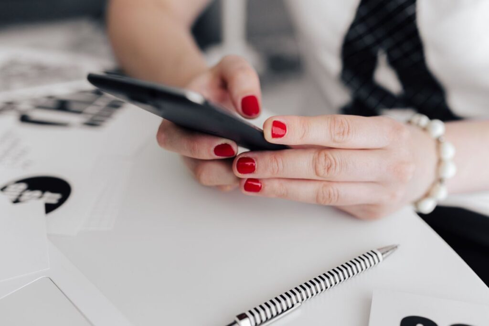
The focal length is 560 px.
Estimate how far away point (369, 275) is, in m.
0.328
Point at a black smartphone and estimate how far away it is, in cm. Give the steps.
Location: (184, 109)
Opposite edges: (90, 74), (287, 147)
Size in the image = √((287 − 90)² + (147 − 74)²) = 210 px
Actual size ≈ 10.7 cm
Depth = focal length × actual size / size in the image = 560 × 10.7 / 210 = 28.5 cm
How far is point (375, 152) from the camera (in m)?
0.358
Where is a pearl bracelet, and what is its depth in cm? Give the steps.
Location: (442, 164)
Opposite edges: (434, 208), (435, 119)
Size in the image = √((435 − 434)² + (208 − 119)²) = 89 px
Actual size ≈ 6.3 cm
Depth = focal length × actual size / size in the image = 560 × 6.3 / 89 = 39.6 cm
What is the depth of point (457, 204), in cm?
46.9
